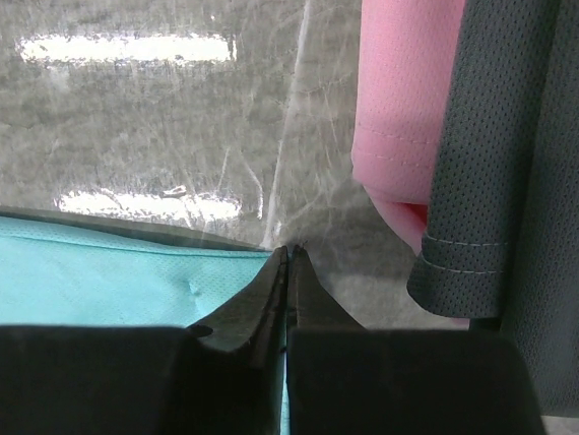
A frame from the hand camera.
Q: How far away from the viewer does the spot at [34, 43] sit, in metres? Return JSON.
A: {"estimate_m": 0.131}
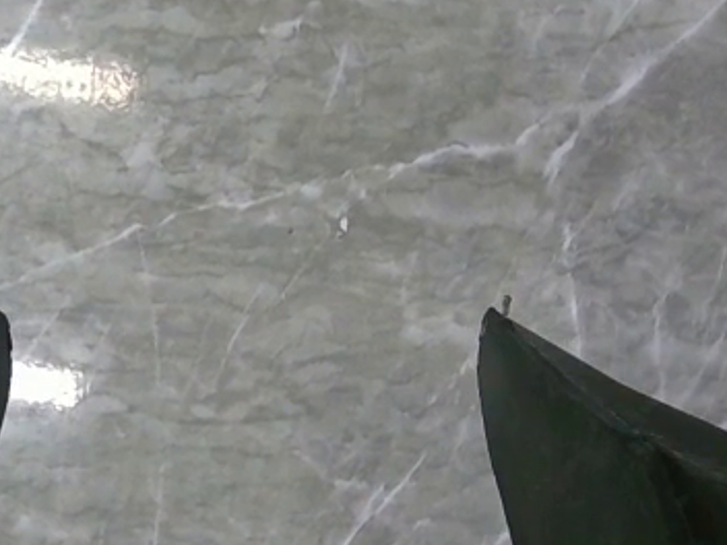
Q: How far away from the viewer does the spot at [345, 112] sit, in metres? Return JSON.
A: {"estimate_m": 0.330}
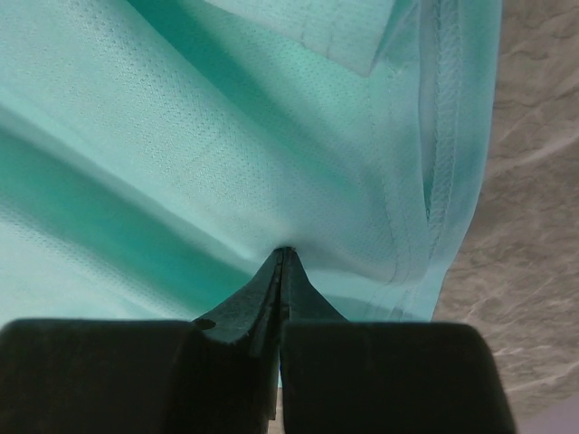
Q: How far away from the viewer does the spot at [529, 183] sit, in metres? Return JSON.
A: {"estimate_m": 0.136}
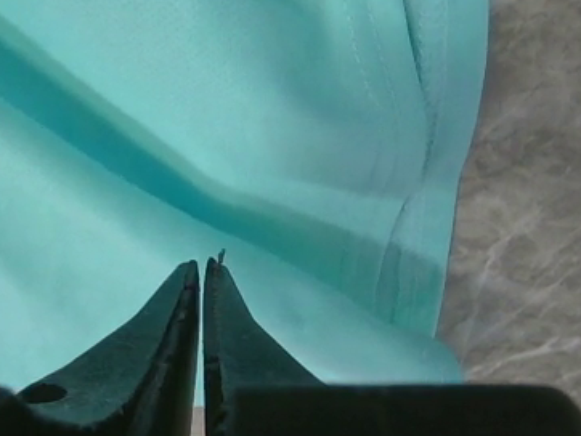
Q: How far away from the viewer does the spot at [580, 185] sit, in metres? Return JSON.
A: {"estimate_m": 0.206}
